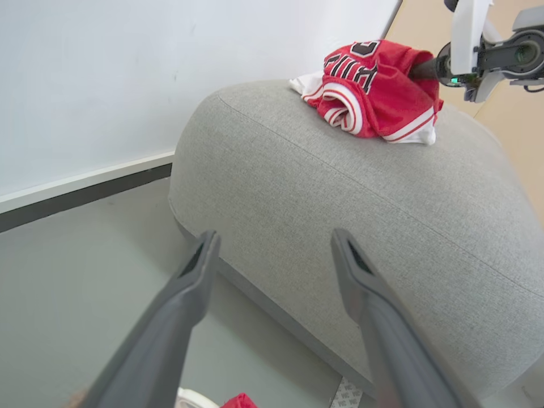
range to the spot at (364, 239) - 31.2 cm.
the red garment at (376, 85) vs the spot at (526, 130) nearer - The red garment at (376, 85).
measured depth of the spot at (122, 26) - 45.3 cm.
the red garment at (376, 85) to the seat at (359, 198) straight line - 14.5 cm.
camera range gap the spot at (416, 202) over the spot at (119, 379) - 26.0 cm.
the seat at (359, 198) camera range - 31.9 cm.
